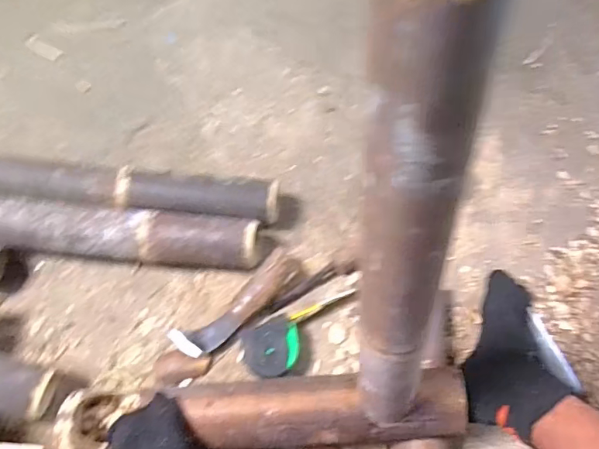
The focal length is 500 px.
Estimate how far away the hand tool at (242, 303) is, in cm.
72.1
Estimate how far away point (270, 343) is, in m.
0.676
